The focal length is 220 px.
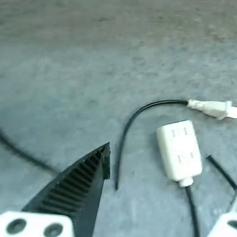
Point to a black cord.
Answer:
[210,108]

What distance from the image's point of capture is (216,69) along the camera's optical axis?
253mm

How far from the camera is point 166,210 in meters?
0.205

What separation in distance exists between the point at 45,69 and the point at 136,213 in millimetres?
162

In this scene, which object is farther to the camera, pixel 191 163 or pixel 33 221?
pixel 191 163

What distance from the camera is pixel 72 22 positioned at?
0.240m

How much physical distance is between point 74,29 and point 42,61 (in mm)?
50

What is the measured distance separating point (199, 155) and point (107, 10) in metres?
0.183

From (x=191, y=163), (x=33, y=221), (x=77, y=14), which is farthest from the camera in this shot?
(x=77, y=14)

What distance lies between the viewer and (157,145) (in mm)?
220

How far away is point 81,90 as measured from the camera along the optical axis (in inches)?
8.75

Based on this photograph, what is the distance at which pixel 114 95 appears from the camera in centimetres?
22.6

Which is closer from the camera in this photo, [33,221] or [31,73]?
[33,221]

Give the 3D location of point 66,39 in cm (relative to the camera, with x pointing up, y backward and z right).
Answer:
(8.2, -23.4, -5.4)

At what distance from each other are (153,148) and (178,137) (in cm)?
2.8

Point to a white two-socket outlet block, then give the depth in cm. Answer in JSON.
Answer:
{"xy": [178, 151], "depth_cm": 20.2}

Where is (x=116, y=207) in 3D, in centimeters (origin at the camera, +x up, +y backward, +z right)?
(-7.9, -19.9, -0.2)

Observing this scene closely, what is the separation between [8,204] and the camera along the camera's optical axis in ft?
0.612

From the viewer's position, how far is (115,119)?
22.0cm
